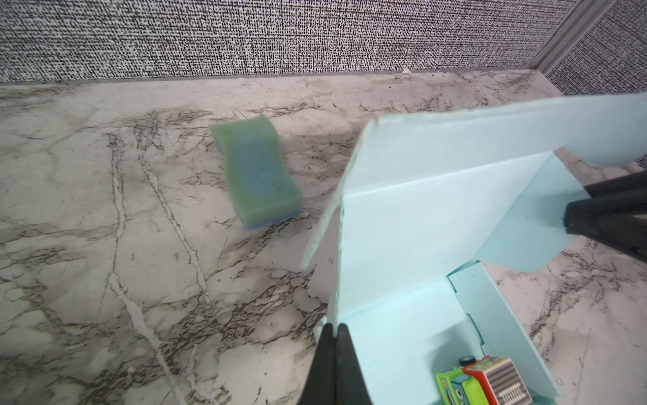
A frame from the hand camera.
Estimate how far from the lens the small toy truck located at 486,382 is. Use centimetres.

roughly 16.0 cm

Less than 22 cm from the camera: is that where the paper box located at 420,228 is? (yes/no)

yes

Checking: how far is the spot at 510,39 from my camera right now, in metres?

roughly 0.472 m

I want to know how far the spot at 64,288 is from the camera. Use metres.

roughly 0.177 m

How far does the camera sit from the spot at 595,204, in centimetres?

roughly 12.4 cm

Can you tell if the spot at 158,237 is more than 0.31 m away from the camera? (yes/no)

no

